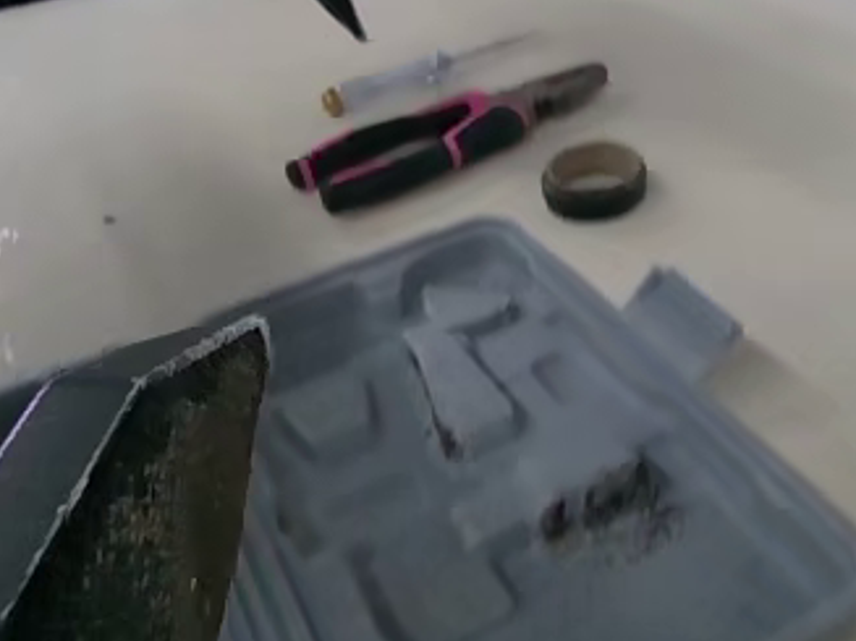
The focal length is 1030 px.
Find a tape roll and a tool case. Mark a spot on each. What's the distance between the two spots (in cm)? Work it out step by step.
Tape roll: pixel (592, 181), depth ≈ 39.9 cm
Tool case: pixel (530, 571), depth ≈ 23.8 cm
Offset across the image ≈ 11.1 cm
Depth offset = 39.9 - 23.8 = 16.1 cm
Straight-line distance = √(offset across the image² + depth offset²) = √(11.1² + 16.1²) = 19.6 cm
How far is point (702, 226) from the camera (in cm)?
36.8
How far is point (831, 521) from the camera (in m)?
0.229
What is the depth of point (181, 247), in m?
0.409
